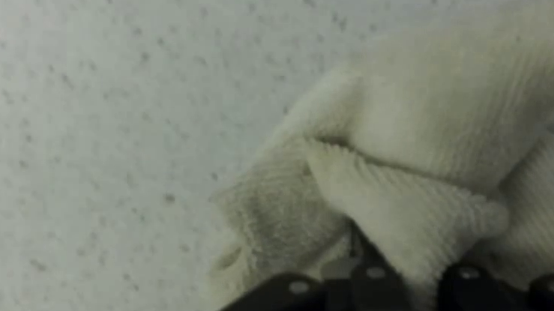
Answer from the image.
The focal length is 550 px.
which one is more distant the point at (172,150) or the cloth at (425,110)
The point at (172,150).
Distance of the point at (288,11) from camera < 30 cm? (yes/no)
Yes.
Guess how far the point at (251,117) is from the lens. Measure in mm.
I'd say 173 mm.
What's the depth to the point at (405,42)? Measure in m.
Close to 0.149 m.
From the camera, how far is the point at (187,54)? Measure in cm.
It's 17.0 cm away.
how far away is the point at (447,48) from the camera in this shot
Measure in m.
0.145 m or so.
